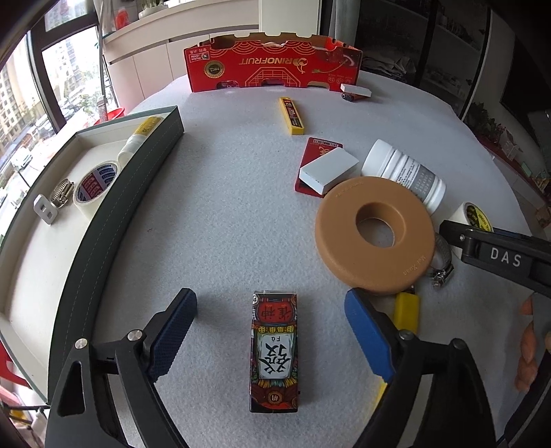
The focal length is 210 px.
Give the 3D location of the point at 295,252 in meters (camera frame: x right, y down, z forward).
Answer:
(0.016, 0.011, 0.133)

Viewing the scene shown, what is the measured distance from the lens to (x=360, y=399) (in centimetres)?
8.3

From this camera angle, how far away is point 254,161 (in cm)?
17.9

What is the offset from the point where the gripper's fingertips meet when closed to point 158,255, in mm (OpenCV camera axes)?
(-76, -21, 0)

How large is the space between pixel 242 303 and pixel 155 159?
0.150 meters

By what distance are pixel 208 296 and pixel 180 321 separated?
31mm

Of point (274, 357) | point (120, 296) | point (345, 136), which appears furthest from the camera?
point (345, 136)

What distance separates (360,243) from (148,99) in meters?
0.437

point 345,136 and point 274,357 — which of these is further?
point 345,136

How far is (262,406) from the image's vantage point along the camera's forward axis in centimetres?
7.8

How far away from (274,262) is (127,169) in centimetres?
13.0

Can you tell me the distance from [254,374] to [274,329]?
26 mm

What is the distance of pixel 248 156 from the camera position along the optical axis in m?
0.184

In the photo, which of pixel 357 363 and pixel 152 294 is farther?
pixel 152 294

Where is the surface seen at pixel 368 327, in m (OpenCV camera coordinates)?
(0.043, 0.041, 0.080)

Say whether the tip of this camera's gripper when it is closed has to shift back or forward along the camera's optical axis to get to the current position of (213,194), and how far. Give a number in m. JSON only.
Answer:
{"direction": "forward", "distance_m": 0.028}

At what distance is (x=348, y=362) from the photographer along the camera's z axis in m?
0.096

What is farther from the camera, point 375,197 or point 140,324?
point 375,197

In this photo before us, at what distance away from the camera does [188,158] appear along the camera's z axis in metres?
0.185

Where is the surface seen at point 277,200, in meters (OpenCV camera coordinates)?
(0.005, -0.026, 0.156)

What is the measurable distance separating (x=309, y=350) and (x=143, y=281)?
11.2 centimetres

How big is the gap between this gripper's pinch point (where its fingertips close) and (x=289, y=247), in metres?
0.030

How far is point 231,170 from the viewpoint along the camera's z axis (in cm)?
17.3

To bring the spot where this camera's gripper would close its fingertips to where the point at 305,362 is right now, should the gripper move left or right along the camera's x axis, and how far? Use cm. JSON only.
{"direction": "right", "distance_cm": 1.9}

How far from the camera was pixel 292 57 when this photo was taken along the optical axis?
242 millimetres

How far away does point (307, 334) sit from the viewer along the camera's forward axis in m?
0.106

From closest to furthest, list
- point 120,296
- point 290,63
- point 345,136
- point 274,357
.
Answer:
point 274,357 → point 120,296 → point 345,136 → point 290,63
